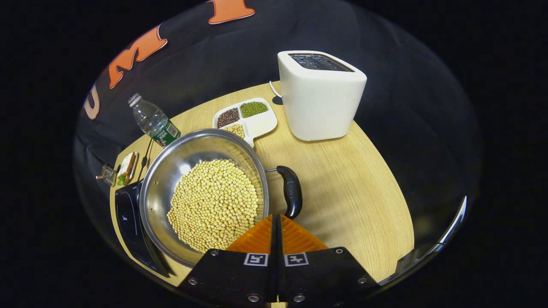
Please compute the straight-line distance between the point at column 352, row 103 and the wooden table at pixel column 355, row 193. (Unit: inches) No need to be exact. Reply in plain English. They're about 6 inches apart.
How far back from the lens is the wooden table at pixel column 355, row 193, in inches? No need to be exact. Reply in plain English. About 8 inches from the camera.
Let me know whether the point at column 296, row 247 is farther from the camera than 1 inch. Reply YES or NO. YES.
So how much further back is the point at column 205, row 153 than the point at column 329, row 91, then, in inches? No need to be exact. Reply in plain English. My estimate is 4 inches.
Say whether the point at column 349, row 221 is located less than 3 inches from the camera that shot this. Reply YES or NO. NO.
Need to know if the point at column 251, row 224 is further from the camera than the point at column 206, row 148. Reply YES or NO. NO.
